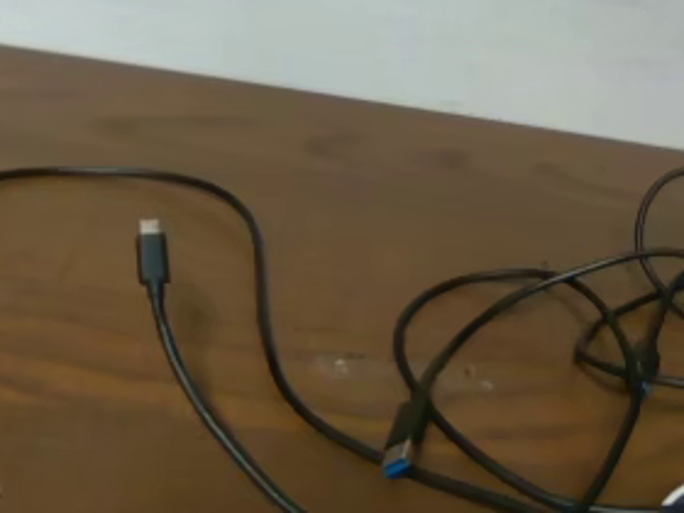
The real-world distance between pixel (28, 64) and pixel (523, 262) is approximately 0.376m.
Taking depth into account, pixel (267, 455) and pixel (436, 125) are 0.347m apart.
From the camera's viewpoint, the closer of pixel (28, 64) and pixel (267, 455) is pixel (267, 455).
